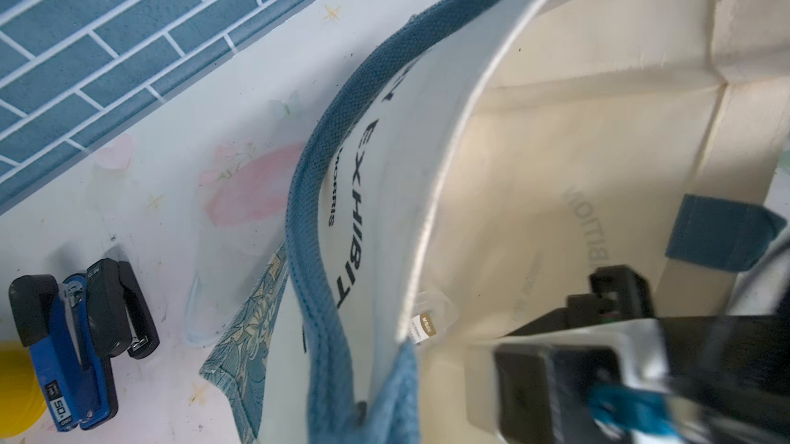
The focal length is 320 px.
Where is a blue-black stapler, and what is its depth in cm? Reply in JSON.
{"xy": [84, 319], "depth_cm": 34.1}
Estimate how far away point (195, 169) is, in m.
0.395
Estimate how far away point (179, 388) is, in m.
0.325
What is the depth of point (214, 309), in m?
0.344
